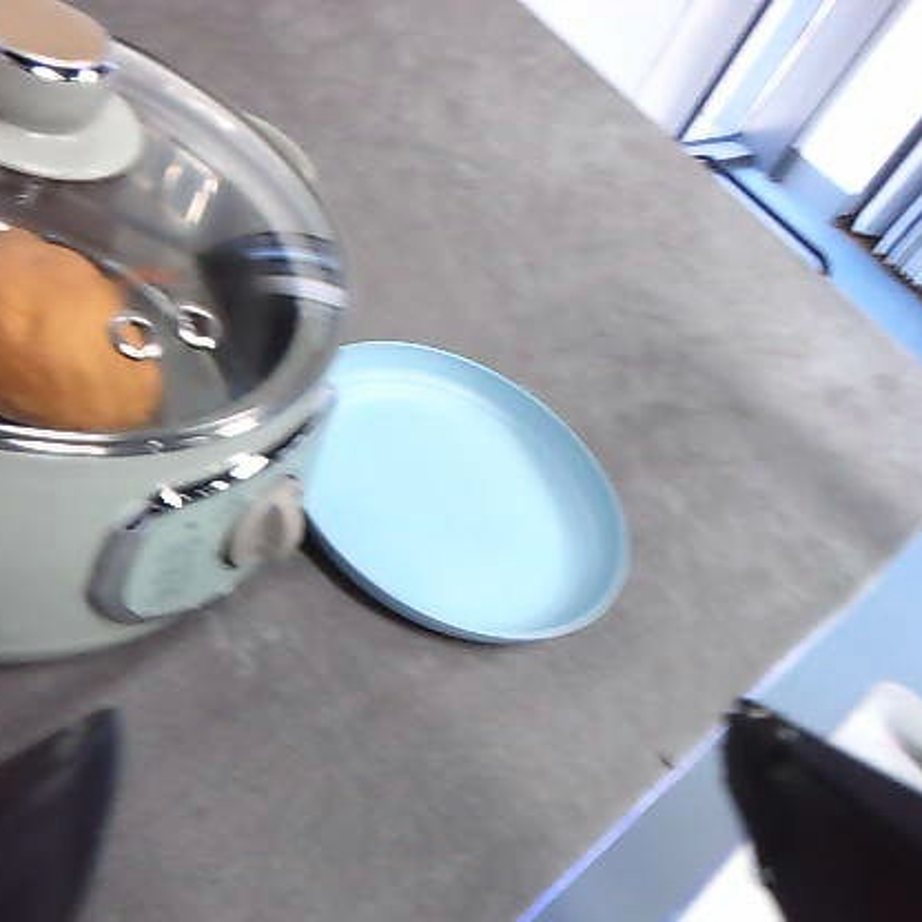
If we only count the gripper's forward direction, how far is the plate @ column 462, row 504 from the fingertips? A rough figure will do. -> About 40 cm, forward only.
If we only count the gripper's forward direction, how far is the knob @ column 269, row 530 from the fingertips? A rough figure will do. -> About 23 cm, forward only.
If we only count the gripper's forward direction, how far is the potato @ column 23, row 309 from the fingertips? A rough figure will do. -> About 25 cm, forward only.
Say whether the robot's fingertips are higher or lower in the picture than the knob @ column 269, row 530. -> The robot's fingertips are lower in the picture.
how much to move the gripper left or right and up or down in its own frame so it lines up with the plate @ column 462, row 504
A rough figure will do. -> The gripper should go 2 cm right and 10 cm down.
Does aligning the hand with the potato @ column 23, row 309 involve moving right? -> No
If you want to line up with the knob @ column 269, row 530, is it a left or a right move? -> Left, no doubt.
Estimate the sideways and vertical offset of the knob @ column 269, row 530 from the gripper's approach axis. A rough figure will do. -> In gripper coordinates, pointing the fingers straight at the knob @ column 269, row 530 calls for a shift of 6 cm left and 6 cm down.
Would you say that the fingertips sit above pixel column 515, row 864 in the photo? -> Yes.
